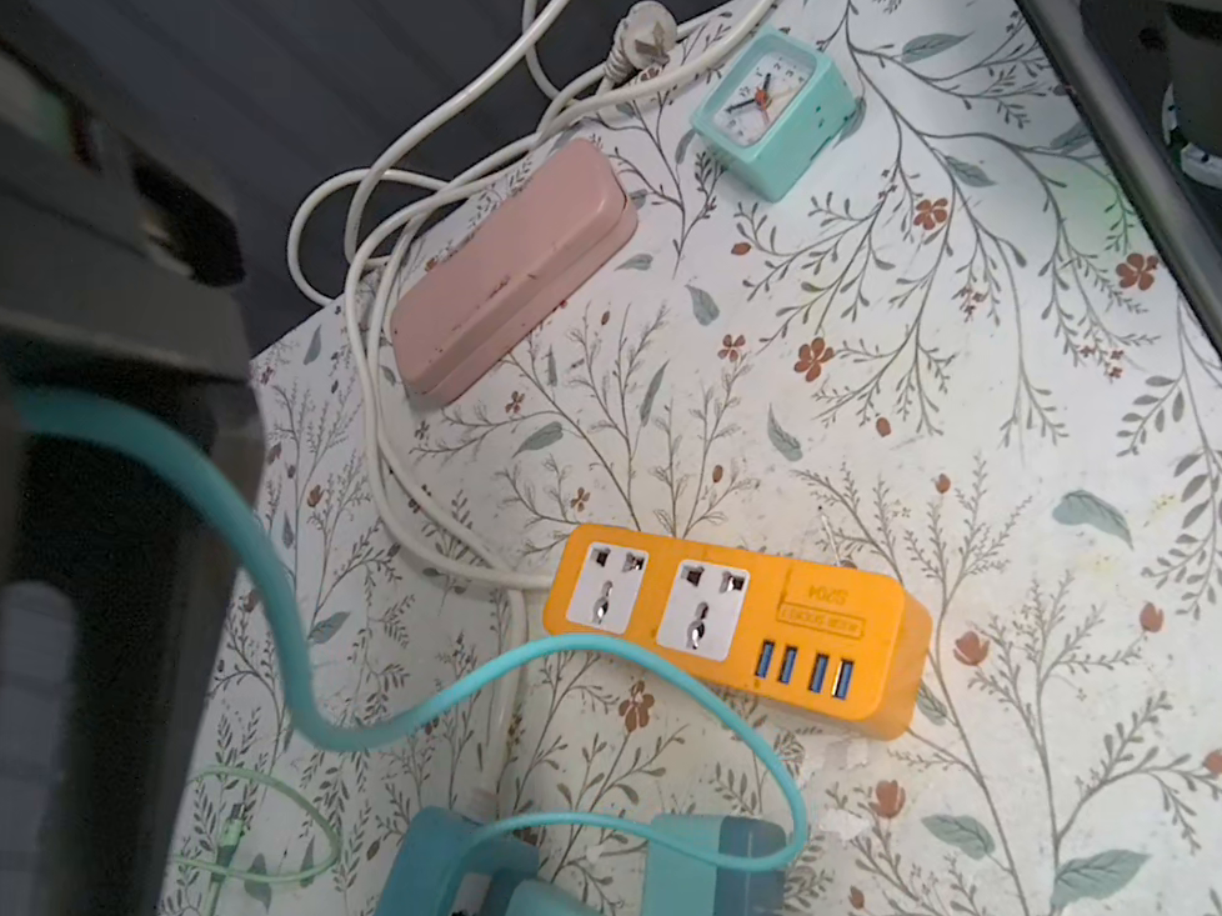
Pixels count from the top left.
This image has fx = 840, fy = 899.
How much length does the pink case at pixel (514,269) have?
16.5 cm
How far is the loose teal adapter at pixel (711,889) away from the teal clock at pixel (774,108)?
33.0 cm
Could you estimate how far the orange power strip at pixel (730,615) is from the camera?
31.5 cm
